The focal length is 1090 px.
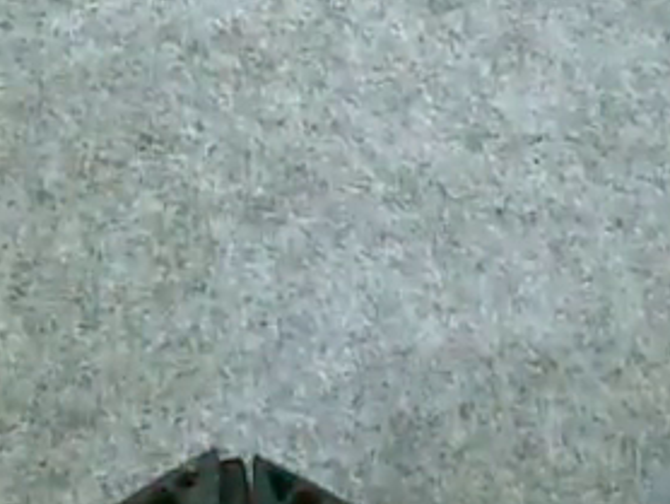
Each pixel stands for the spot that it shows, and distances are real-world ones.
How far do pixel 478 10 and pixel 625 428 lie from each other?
96 mm

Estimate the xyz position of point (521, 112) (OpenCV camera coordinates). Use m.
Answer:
(0.039, -0.029, 0.230)

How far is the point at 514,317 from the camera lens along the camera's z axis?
0.208 meters

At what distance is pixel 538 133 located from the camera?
228mm

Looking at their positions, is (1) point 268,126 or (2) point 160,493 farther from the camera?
(1) point 268,126

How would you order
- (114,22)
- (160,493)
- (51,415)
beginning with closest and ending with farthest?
(160,493)
(51,415)
(114,22)

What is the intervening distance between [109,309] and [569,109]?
103mm

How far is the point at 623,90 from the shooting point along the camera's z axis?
233mm

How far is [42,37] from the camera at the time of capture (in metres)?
0.229

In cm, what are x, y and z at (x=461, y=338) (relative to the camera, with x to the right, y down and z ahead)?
(2.4, 1.6, 20.6)

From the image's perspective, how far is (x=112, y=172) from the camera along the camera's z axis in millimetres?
216

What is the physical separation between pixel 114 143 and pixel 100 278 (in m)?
0.030

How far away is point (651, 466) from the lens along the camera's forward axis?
0.196 metres

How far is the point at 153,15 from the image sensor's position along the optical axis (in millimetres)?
234

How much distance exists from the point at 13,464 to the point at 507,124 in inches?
4.65

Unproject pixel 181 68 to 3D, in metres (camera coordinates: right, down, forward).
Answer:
(-0.031, -0.037, 0.228)

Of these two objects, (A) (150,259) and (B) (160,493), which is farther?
(A) (150,259)

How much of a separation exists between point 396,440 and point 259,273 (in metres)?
0.042

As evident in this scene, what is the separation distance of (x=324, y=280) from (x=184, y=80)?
5.3 cm

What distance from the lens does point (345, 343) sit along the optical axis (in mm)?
204

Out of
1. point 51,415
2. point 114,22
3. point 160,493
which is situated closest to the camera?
point 160,493

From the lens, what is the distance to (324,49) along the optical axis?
233 mm
